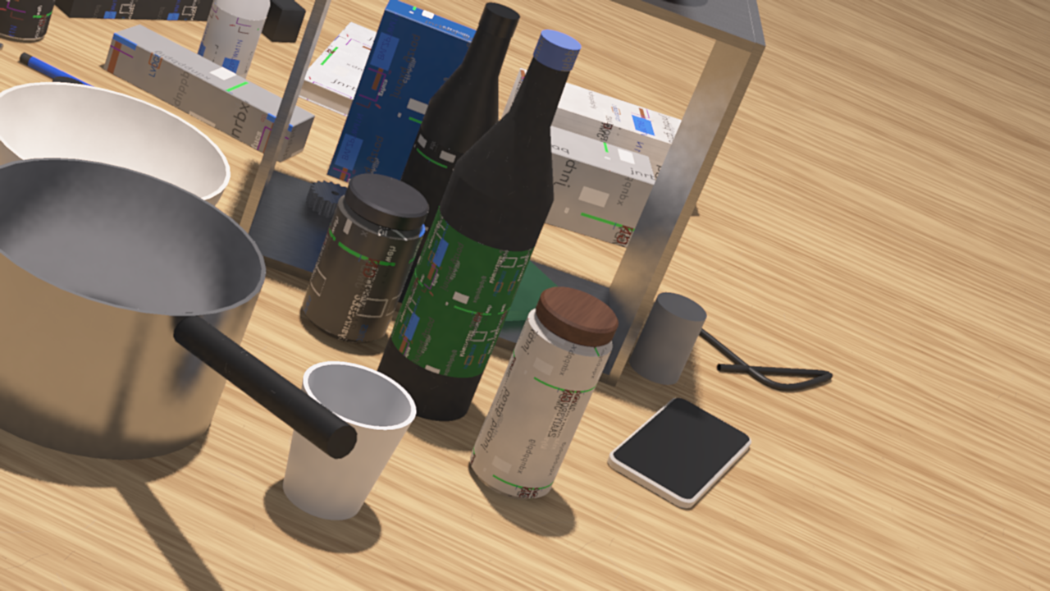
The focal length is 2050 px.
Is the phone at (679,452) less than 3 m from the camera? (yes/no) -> yes
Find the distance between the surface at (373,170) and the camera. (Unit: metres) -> 1.84
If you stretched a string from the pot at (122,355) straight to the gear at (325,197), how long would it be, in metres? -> 0.47
